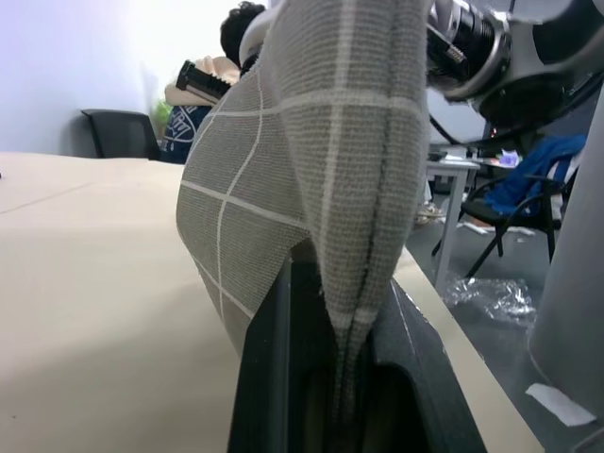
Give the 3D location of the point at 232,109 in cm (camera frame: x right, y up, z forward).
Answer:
(-2.8, 4.8, 15.0)

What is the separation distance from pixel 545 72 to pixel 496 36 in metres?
0.046

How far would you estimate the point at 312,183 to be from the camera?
6.6cm

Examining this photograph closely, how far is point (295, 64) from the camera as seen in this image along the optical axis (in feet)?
0.239

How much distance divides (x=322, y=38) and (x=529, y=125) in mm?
315

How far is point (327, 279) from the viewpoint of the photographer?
2.48 inches

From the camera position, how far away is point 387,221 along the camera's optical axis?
0.199ft

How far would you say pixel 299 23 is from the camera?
0.242 ft

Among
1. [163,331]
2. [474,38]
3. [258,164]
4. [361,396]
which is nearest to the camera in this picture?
[361,396]

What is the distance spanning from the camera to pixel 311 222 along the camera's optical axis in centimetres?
6.7

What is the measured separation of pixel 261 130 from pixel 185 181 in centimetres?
7.3

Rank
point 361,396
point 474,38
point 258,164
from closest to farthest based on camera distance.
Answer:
point 361,396, point 258,164, point 474,38

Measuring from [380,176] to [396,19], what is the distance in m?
0.027

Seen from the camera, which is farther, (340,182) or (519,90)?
(519,90)

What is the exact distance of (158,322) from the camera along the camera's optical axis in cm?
19.9

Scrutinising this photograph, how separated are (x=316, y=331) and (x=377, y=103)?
0.039 metres

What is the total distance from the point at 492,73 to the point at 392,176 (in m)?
0.287

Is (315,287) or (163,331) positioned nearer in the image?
(315,287)

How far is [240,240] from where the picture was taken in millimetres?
125

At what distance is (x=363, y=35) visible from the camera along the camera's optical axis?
62 mm

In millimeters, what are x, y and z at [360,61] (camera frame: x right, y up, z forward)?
(10, 28, 62)

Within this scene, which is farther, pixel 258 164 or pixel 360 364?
pixel 258 164

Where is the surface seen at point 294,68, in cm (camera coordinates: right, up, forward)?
(-0.1, 3.2, 7.3)
